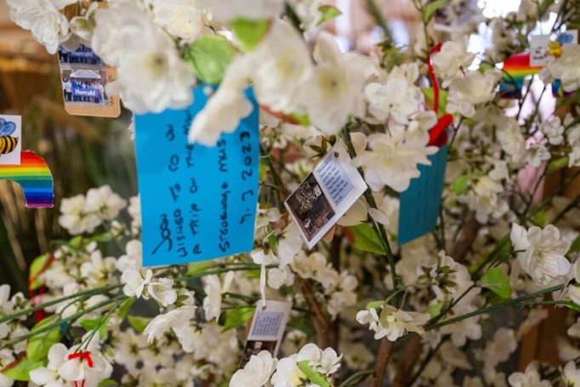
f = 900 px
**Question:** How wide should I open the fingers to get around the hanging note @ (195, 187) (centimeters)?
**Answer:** Just about 6.7 centimeters.

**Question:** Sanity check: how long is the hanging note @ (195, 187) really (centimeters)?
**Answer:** close to 9.8 centimeters

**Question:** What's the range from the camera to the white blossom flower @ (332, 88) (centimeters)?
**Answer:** Around 43.9 centimeters.

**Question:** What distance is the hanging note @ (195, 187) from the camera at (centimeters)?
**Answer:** Close to 51.0 centimeters.

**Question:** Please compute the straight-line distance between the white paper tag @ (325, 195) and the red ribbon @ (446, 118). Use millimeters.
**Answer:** They're about 111 millimeters apart.

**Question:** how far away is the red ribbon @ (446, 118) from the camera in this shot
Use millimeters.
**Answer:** Around 587 millimeters.

